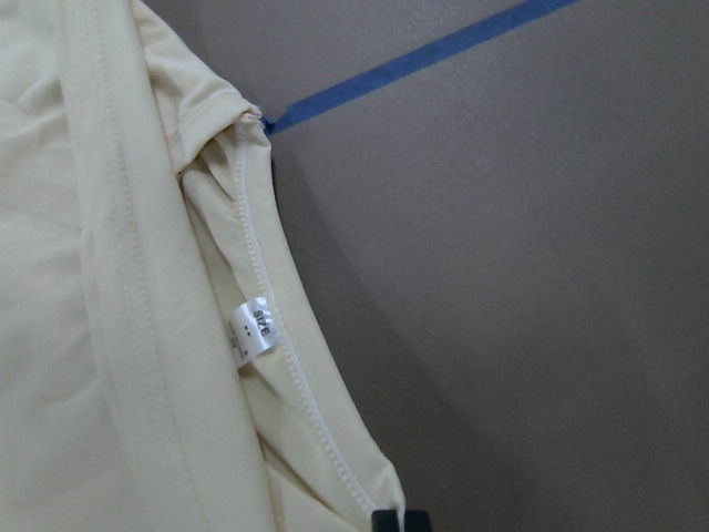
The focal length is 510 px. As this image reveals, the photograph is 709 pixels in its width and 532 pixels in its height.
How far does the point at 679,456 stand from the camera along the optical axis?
0.179 metres

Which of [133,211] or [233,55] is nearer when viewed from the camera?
[133,211]

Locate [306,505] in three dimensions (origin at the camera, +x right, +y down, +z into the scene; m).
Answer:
(-0.017, 0.084, 0.179)

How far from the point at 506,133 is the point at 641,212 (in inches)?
2.38

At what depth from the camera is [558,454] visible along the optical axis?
0.185 m

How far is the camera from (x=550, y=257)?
0.200 meters

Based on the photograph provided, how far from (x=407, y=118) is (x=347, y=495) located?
0.494 ft

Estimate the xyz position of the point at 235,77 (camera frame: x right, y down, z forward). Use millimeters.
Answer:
(-56, -87, 238)

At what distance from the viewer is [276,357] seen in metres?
0.190

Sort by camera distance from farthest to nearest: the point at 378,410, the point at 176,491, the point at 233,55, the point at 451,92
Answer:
1. the point at 233,55
2. the point at 451,92
3. the point at 378,410
4. the point at 176,491

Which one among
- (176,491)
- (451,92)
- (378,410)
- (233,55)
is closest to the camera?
(176,491)

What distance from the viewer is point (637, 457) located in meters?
0.181

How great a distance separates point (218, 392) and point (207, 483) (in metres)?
0.030

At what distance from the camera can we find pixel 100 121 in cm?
22.0

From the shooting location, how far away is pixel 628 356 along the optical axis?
0.188m

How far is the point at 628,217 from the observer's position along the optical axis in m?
0.197

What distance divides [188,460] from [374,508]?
0.065 metres

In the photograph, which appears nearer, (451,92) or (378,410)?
(378,410)

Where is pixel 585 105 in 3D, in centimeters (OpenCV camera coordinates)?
(9.3, -6.5, 20.8)

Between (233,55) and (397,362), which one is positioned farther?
(233,55)

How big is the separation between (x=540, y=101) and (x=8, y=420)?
10.01 inches

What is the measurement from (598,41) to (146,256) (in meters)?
0.203

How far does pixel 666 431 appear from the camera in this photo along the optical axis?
7.14 inches
